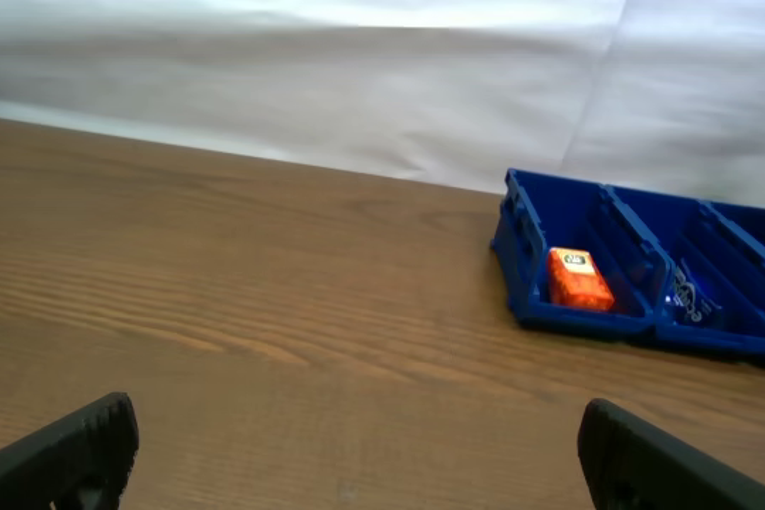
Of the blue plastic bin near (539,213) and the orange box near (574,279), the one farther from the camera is the blue plastic bin.
